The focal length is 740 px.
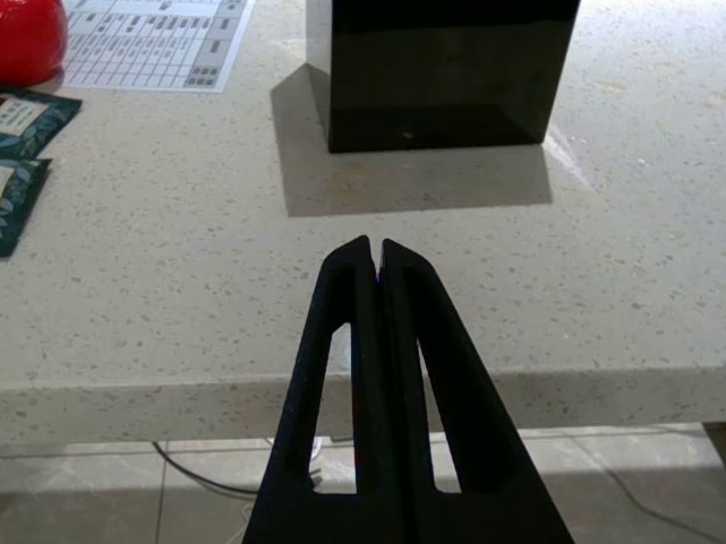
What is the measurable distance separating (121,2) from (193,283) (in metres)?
0.369

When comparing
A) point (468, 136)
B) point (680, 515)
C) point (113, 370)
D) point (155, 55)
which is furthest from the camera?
point (680, 515)

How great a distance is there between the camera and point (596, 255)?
389 millimetres

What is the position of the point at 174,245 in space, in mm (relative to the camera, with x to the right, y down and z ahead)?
(-100, -14, 379)

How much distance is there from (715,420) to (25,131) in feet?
1.376

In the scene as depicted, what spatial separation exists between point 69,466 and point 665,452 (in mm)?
1037

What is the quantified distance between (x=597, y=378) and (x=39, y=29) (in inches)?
16.08

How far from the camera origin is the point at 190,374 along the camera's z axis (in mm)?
316

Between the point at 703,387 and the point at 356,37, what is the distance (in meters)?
0.253

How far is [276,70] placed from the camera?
530 millimetres

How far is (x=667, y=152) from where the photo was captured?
46.4 cm

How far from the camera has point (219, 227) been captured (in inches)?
15.43

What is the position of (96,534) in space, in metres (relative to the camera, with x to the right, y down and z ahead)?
(-0.445, 0.439, 1.157)

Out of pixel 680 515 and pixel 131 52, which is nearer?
pixel 131 52

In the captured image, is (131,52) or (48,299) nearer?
(48,299)

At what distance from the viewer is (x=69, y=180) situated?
41.7 centimetres

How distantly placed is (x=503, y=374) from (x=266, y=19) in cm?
39.6

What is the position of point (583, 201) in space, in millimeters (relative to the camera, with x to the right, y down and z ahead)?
(124, -39, 423)

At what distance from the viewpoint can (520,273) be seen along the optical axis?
14.83 inches

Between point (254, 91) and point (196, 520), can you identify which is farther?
point (196, 520)

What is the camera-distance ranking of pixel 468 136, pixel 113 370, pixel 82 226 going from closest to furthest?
pixel 113 370, pixel 82 226, pixel 468 136

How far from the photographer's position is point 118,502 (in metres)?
1.200

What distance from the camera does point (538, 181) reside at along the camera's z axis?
43.6cm
